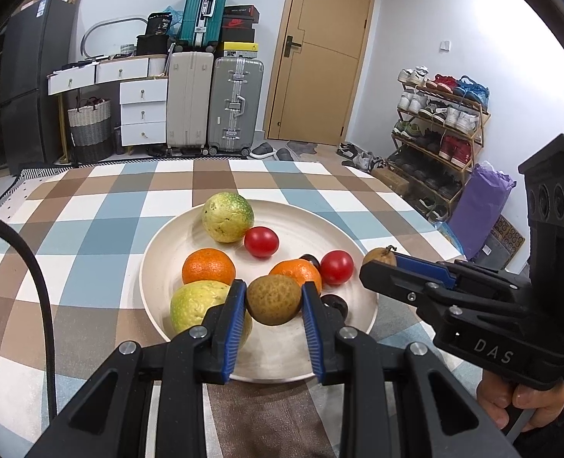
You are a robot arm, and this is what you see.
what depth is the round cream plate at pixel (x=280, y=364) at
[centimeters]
14.1 cm.
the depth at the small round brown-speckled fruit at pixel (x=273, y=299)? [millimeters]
107 mm.
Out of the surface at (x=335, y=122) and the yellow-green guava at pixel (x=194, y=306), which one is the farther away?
The surface at (x=335, y=122).
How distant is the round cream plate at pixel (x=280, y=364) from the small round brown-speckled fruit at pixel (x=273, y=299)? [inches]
2.7 in.
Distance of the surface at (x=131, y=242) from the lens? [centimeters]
20.9 cm.
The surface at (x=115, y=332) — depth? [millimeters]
131 mm.
